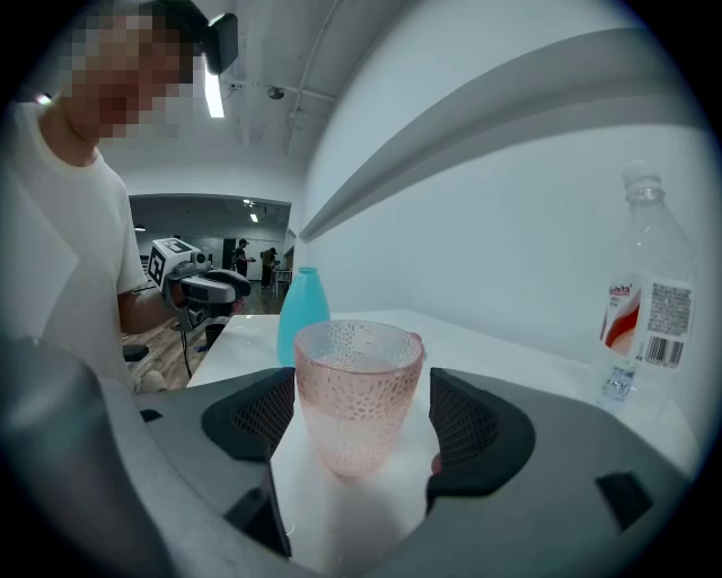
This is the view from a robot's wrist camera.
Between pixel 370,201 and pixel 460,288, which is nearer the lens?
pixel 460,288
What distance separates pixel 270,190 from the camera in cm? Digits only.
292.7
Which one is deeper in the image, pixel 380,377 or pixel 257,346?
pixel 257,346
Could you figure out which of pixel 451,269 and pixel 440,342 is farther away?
pixel 451,269
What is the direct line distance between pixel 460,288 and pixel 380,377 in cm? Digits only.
55.3
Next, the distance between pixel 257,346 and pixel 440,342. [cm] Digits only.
36.4
